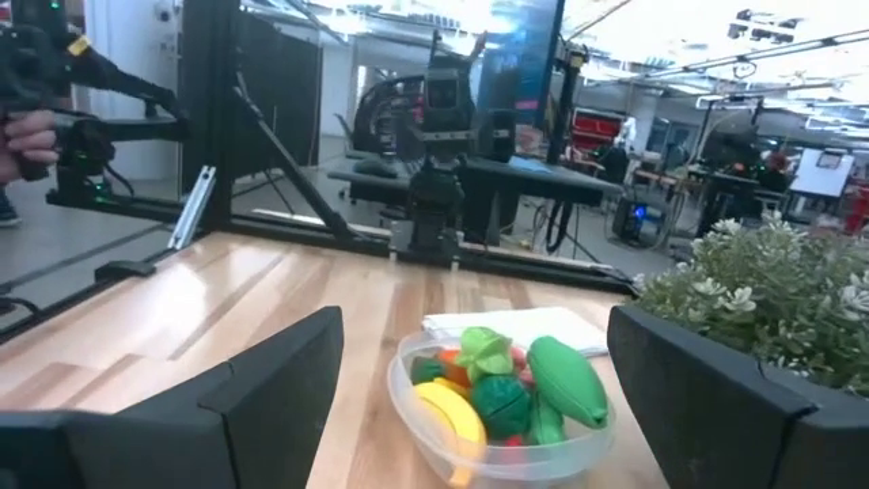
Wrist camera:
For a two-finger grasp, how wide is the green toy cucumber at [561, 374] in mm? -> The width across the green toy cucumber at [561, 374] works out to 48mm.
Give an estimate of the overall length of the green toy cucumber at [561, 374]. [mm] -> From one end to the other, the green toy cucumber at [561, 374] is roughly 82mm.
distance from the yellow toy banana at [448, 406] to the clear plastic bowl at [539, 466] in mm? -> The straight-line distance between the yellow toy banana at [448, 406] and the clear plastic bowl at [539, 466] is 81mm.
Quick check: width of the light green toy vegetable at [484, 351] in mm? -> The real-world width of the light green toy vegetable at [484, 351] is close to 44mm.
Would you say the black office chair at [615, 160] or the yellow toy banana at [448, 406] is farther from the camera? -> In terms of distance to the camera, between the black office chair at [615, 160] and the yellow toy banana at [448, 406] the larger belongs to the black office chair.
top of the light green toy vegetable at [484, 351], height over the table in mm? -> Measured up from the table, the highest point of the light green toy vegetable at [484, 351] is at 79mm.
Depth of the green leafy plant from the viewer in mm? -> In this image, the depth of the green leafy plant is roughly 270mm.
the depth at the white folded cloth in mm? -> The scene depth at the white folded cloth is 569mm.
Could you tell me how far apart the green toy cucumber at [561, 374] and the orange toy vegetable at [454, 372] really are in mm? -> The Euclidean distance from the green toy cucumber at [561, 374] to the orange toy vegetable at [454, 372] measures 92mm.
